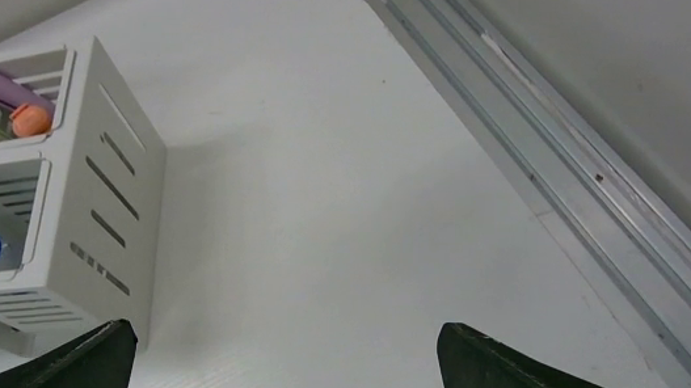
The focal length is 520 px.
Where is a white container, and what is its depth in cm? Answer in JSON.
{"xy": [70, 194], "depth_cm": 29.9}
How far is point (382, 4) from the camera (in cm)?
49.8
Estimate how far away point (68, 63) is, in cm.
33.6
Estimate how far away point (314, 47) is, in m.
0.471
